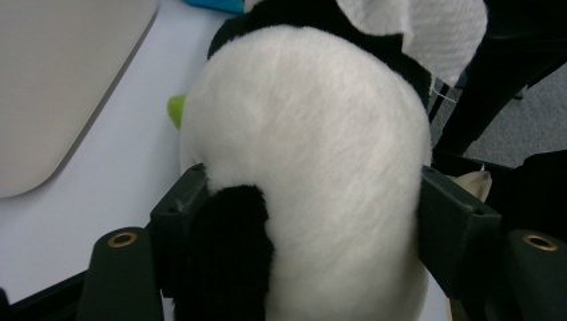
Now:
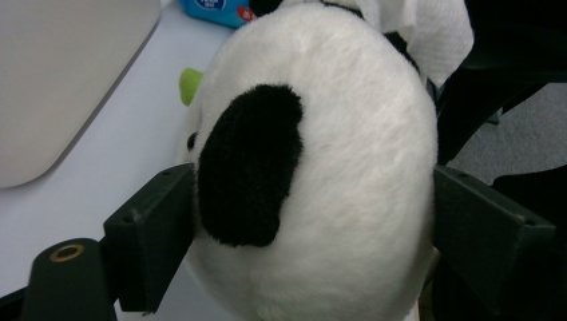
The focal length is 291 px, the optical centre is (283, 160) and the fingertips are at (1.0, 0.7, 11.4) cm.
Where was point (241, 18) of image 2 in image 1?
[242, 2]
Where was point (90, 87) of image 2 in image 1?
[88, 86]
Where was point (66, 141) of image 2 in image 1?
[67, 145]
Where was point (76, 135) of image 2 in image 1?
[78, 138]
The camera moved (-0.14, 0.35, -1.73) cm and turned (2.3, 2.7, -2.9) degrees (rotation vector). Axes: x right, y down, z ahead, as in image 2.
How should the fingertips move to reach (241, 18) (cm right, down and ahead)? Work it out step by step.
Match in image 1: (242, 2)
Lens distortion: small
With the camera's turn undone = (242, 2) rotated by (-2.3, -2.7, 2.9) degrees = (237, 14)
Shift in x = 237 - 241 = -4 px, too small to triangulate
Estimated depth ≈ 31.4 cm
Right of the camera ≈ -4.6 cm
Down from the camera ≈ -15.5 cm
Offset = (right, down, depth) - fingertips = (-4.6, -15.5, 31.4) - (1.0, 0.7, 11.4) = (-5.6, -16.2, 20.0) cm
Between the fingers? no
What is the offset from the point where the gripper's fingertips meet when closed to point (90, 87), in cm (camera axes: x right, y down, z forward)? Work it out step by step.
Match in image 1: (88, 86)
Lens distortion: small
With the camera's turn undone = (88, 86) rotated by (-2.3, -2.7, 2.9) degrees = (73, 86)
Shift in x = 73 - 90 = -17 px
Pixels from centre = 73 - 283 = -210 px
Depth = (focal length * move right - pixels from centre * move ahead) / shift = (291 * (-0.14) - (-210) * (-1.73)) / (-17) = (-40.74 - 363.3) / (-17) = -404.04 / (-17) = 23.8 cm
Right of the camera ≈ -16.0 cm
Down from the camera ≈ -6.1 cm
Offset = (right, down, depth) - fingertips = (-16.0, -6.1, 23.8) - (1.0, 0.7, 11.4) = (-17.0, -6.8, 12.4) cm
Between the fingers? no
